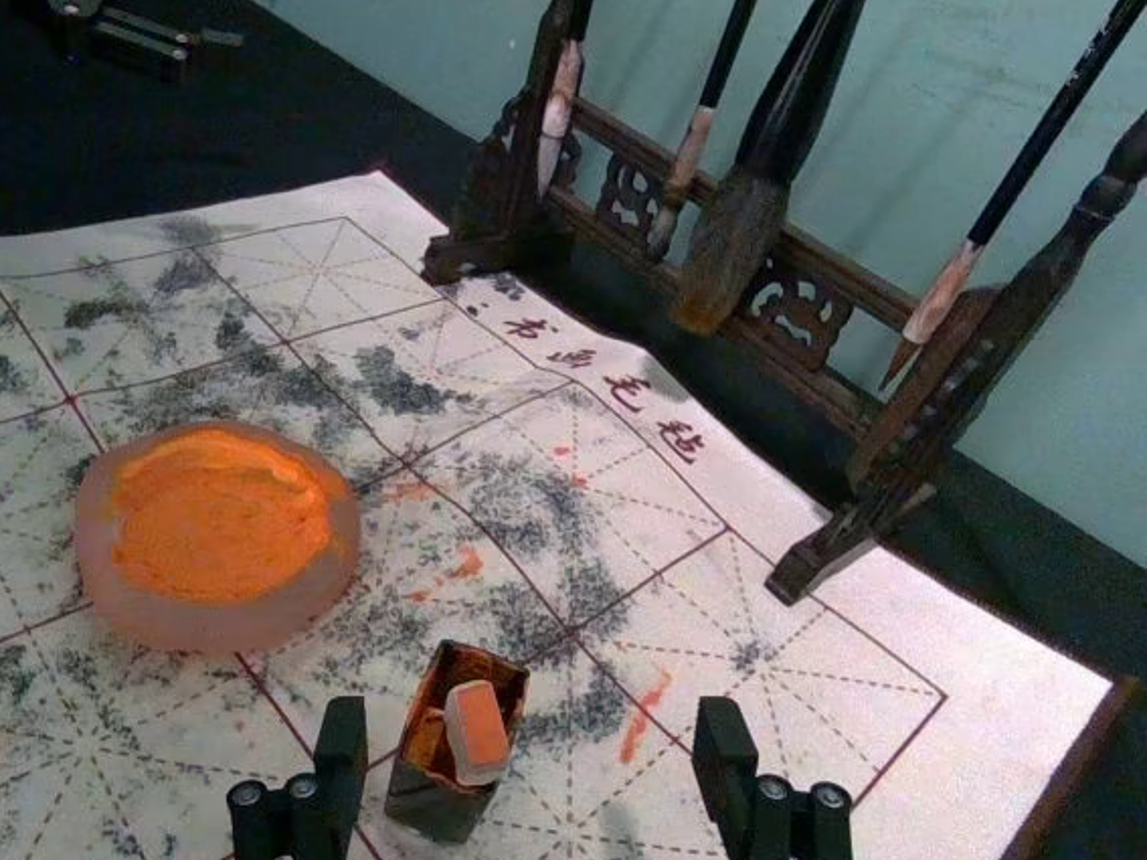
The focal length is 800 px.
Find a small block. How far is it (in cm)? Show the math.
Position in the image: (474, 721)
Endpoints: (465, 684), (487, 781)
Apparent span = sqrt((487 - 465)**2 + (781 - 684)**2) = 99 px
Physical span ~ 2.3 cm
Distance from the camera = focal length * physical span / apparent span = 800 * 2.3 / 99 = 18.6 cm
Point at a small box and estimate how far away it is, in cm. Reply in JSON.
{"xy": [433, 804], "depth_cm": 20.6}
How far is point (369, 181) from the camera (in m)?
0.519
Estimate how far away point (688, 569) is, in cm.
31.5
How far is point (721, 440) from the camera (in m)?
0.376
